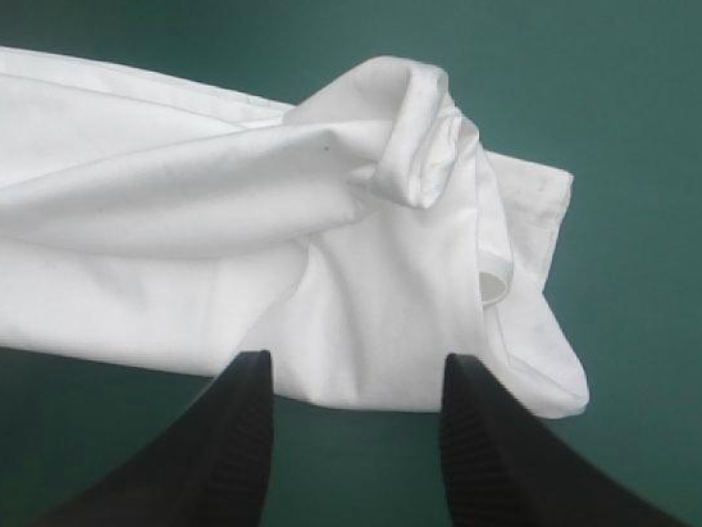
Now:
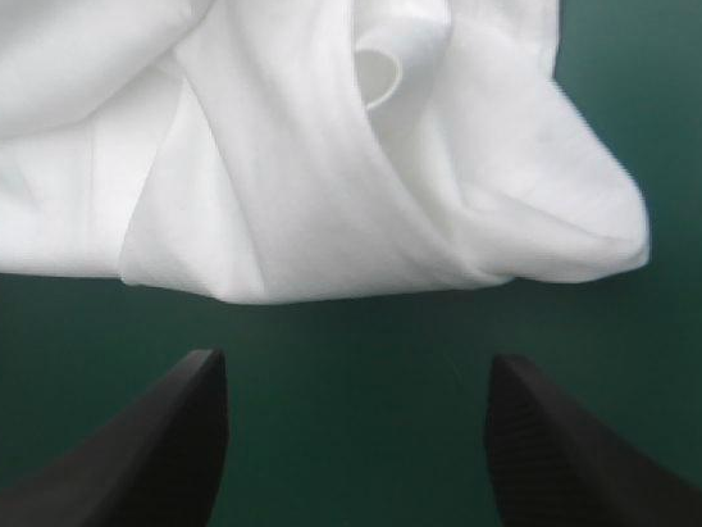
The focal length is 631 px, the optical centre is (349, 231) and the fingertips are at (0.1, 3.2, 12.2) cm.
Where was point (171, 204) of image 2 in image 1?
[291, 331]
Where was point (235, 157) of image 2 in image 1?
[365, 311]
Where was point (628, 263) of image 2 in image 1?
[578, 410]
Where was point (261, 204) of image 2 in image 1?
[381, 343]
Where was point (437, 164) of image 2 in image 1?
[495, 337]
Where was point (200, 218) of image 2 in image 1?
[310, 344]
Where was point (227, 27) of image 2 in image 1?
[377, 232]
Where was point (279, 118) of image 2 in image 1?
[415, 296]
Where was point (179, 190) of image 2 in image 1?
[299, 323]
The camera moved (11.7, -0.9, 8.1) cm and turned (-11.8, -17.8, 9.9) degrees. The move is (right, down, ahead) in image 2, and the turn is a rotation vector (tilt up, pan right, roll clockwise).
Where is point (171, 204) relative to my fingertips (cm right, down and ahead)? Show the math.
Same point in image 1: (291, 331)
Lens distortion: small
Without the rotation = (291, 331) rotated by (11.8, 17.8, -9.9) degrees = (496, 192)
Disparity in x = 496 - 171 = 325 px
Pixels from centre = 496 - 349 = 147 px
Depth = (focal length * move right - pixels from centre * move ahead) / disparity = (631 * 11.7 - 147 * 8.1) / 325 = (7382.7 - 1190.7) / 325 = 6192 / 325 = 19.1 cm
Right of the camera = (x - centre x) * depth / focal length = (171 - 349) * 19.1 / 631 = -5.4 cm
Down from the camera = (y - centre y) * depth / focal length = (204 - 231) * 19.1 / 631 = -0.8 cm
From the fingertips = (right, down, depth) - fingertips = (-5.4, -0.8, 19.1) - (0.1, 3.2, 12.2) = (-5.5, -4.0, 6.9) cm
Between the fingers? no
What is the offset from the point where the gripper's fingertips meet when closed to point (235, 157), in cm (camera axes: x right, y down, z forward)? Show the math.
Same point in image 1: (365, 311)
Lens distortion: small
Without the rotation = (365, 311) rotated by (11.8, 17.8, -9.9) degrees = (572, 159)
Disparity in x = 572 - 235 = 337 px
Pixels from centre = 572 - 349 = 223 px
Depth = (focal length * move right - pixels from centre * move ahead) / disparity = (631 * 11.7 - 223 * 8.1) / 337 = (7382.7 - 1806.3) / 337 = 5576.4 / 337 = 16.5 cm
Right of the camera = (x - centre x) * depth / focal length = (235 - 349) * 16.5 / 631 = -3.0 cm
Down from the camera = (y - centre y) * depth / focal length = (157 - 231) * 16.5 / 631 = -1.9 cm
From the fingertips = (right, down, depth) - fingertips = (-3.0, -1.9, 16.5) - (0.1, 3.2, 12.2) = (-3.1, -5.1, 4.3) cm
Between the fingers? no
